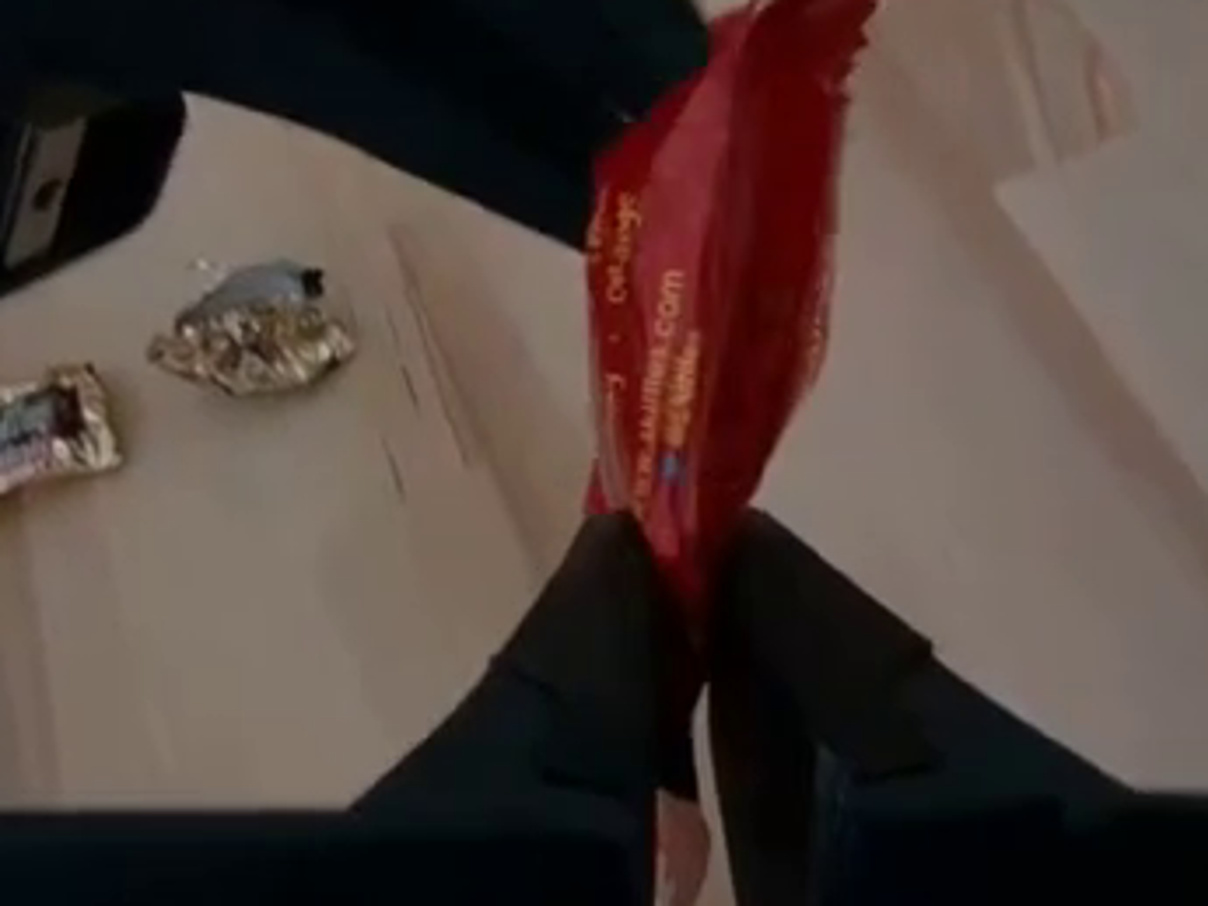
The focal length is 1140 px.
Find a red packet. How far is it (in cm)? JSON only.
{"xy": [674, 484], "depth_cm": 9.4}
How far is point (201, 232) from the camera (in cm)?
30.7
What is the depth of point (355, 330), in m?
0.287
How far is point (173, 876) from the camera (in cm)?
3.5
